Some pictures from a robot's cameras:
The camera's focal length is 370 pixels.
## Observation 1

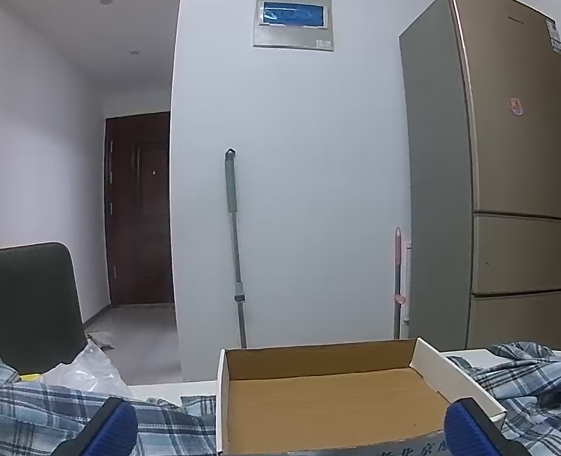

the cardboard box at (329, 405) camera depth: 0.3 m
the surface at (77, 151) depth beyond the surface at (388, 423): 2.8 m
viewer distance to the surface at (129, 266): 3.8 m
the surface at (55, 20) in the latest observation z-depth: 2.0 m
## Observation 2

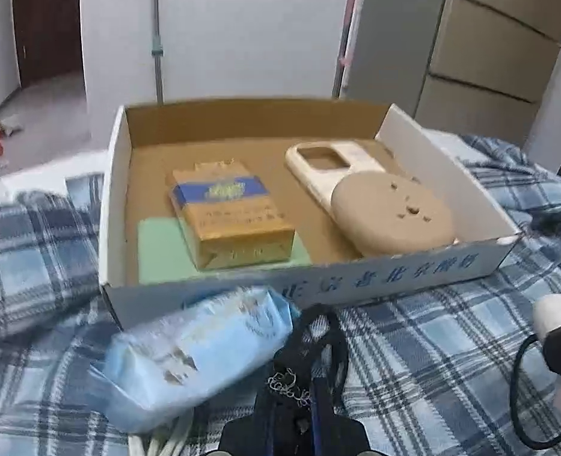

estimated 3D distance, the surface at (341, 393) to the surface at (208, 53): 1.2 m
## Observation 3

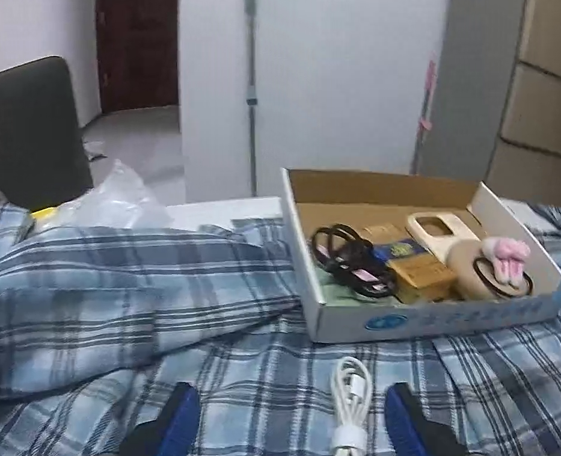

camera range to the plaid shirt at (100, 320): 0.2 m
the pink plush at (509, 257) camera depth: 0.3 m
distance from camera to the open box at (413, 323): 0.2 m
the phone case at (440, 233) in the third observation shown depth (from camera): 0.4 m
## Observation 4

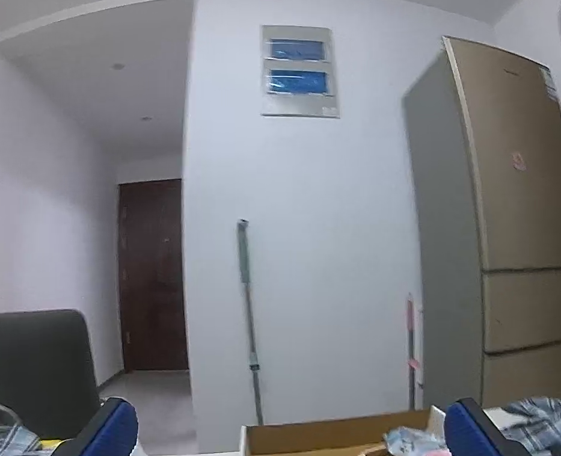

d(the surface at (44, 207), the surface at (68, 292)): 0.7 m
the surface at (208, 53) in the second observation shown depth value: 1.1 m
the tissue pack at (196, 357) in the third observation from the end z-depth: 0.1 m
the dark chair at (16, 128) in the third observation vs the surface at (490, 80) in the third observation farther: The surface at (490, 80) in the third observation
